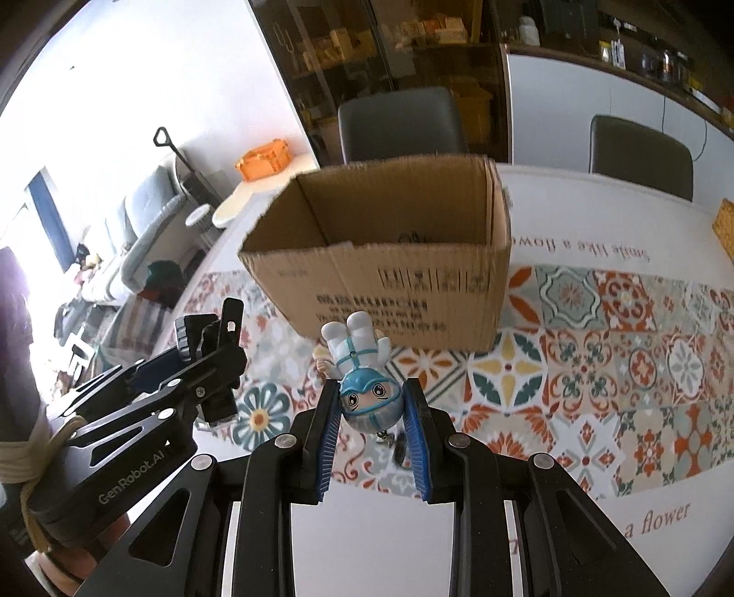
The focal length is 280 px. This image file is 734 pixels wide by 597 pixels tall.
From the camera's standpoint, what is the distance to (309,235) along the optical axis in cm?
35.5

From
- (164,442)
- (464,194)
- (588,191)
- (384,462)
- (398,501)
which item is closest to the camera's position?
(164,442)

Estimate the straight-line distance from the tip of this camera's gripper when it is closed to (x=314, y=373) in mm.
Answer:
211

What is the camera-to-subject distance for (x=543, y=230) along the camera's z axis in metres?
0.36

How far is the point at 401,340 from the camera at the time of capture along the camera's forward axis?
11.73 inches

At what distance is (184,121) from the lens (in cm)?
126.0

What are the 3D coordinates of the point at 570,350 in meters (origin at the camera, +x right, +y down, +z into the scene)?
(0.222, 0.038, 0.256)

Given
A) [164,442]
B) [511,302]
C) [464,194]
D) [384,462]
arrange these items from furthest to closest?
[511,302]
[464,194]
[384,462]
[164,442]

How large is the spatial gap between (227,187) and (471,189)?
2.04 metres

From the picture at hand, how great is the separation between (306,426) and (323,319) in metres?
0.21

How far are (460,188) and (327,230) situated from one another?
189mm

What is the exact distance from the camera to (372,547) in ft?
0.66

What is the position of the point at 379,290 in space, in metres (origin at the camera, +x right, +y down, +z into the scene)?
(0.007, -0.021, 0.230)

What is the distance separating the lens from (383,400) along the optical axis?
103mm

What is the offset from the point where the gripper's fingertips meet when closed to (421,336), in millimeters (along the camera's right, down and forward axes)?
(49, -16, 151)

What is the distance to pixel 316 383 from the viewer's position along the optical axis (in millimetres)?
317

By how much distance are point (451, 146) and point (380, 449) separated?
32.82 inches

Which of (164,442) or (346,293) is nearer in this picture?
(164,442)

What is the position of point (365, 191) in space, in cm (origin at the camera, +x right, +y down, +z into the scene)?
(-0.6, -14.6, 31.0)

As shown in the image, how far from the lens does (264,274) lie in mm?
249

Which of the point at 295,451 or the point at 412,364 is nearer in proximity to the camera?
the point at 295,451

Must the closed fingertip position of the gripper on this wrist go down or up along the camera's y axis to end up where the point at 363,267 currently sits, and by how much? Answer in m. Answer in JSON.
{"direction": "up", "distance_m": 0.073}

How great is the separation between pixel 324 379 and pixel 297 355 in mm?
55

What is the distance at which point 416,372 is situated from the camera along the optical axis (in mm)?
295

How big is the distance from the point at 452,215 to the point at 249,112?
5.361 feet

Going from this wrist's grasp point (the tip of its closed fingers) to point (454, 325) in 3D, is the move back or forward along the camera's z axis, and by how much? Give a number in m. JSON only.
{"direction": "forward", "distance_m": 0.118}

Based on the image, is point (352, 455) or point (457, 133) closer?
point (352, 455)
